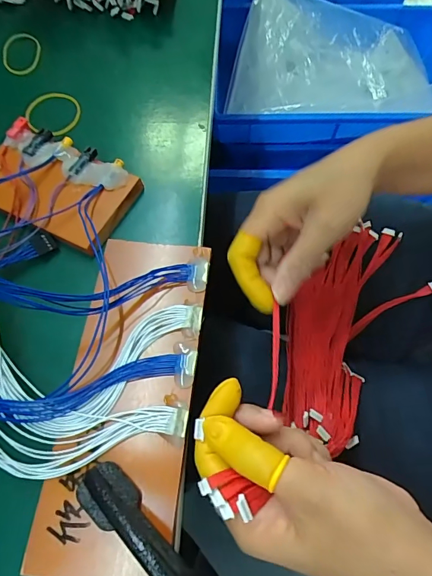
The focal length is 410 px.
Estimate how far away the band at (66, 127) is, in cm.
35.7
